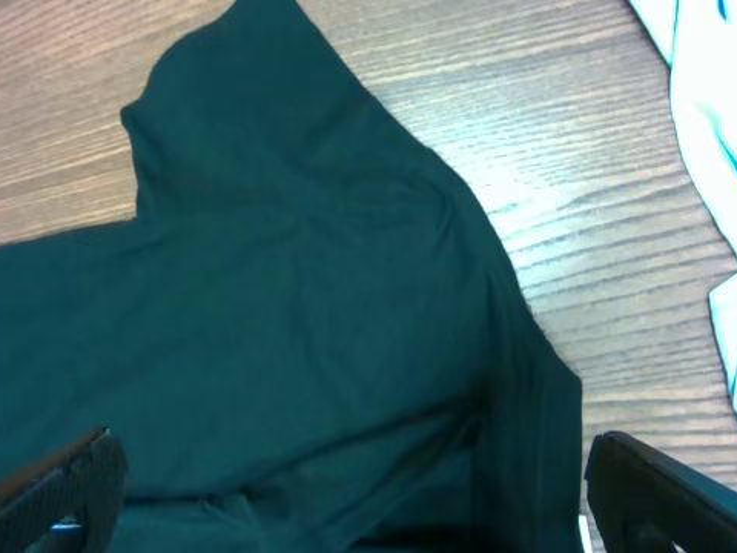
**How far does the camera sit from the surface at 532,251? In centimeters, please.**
Maybe 29.8 cm.

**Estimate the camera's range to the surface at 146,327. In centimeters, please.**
I'd say 34.9 cm.

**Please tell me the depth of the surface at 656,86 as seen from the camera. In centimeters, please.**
The camera is 28.9 cm from the surface at 656,86.

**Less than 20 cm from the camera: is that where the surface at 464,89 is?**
no

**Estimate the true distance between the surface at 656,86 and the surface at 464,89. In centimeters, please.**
About 10.9 cm apart.

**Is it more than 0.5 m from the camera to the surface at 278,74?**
no

